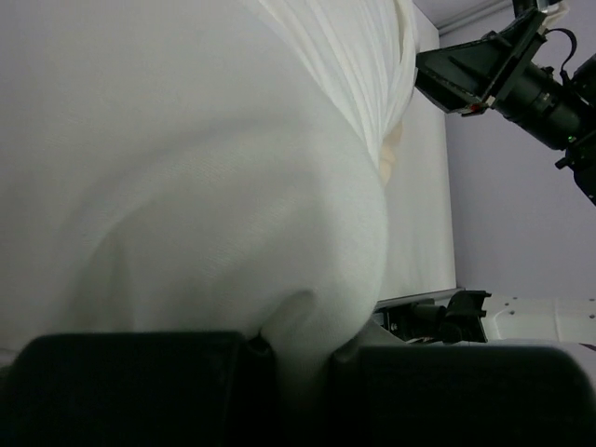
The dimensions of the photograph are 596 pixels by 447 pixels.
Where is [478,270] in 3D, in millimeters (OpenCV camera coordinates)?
(451, 119, 930)

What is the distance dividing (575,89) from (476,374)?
46.6cm

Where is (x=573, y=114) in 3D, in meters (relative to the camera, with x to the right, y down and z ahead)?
(0.293, -0.119, 0.390)

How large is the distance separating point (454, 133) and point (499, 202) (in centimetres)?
22.3

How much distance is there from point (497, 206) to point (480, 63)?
2.056 feet

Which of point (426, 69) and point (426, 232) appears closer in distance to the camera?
point (426, 69)

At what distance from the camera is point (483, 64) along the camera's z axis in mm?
370

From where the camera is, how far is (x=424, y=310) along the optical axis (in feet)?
2.28

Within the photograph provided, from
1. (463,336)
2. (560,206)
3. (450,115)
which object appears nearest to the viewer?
(463,336)

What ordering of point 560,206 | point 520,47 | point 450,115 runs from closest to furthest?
point 520,47, point 560,206, point 450,115

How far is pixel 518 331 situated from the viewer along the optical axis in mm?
568

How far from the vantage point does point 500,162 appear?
0.90m

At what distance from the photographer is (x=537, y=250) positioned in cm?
84.1

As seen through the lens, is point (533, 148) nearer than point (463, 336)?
No

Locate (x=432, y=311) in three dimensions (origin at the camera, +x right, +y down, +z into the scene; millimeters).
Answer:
(244, 165, 683)

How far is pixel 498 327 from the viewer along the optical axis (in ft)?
1.91

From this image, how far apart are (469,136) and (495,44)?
64.4 cm

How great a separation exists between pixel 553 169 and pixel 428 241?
33.3 centimetres

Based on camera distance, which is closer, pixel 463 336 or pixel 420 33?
pixel 463 336

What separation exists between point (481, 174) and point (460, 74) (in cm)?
63.4

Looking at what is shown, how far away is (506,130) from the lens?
0.90 m

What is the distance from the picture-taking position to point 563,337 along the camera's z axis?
532 millimetres

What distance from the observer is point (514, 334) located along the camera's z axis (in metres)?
0.57
